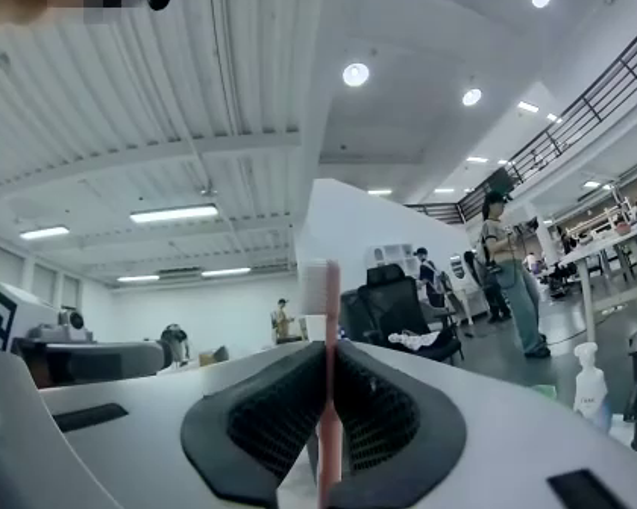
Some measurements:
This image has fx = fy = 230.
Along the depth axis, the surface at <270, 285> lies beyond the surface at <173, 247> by 1.54 m.
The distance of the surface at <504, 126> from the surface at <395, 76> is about 4.18 m.
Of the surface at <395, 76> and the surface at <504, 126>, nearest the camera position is the surface at <395, 76>.
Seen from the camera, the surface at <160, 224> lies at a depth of 3.40 m.
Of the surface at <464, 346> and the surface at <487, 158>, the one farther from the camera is the surface at <487, 158>.
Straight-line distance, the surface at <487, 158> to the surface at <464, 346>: 7.56 m.
